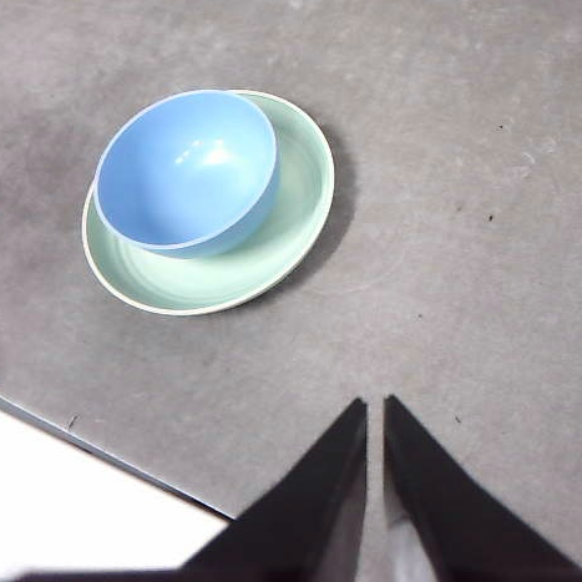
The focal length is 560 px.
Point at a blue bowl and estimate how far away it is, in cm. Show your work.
Location: (190, 173)
Opposite edges: (96, 174), (278, 174)
Span in the image = 278 - 96 = 182 px
Physical span: about 13.4 cm
Depth = focal length * physical span / span in the image = 560 * 13.4 / 182 = 41.2 cm
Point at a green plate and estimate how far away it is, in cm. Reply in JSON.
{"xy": [156, 283], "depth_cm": 43.1}
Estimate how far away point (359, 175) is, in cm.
44.4
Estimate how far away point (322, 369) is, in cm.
38.3
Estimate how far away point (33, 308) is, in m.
0.440
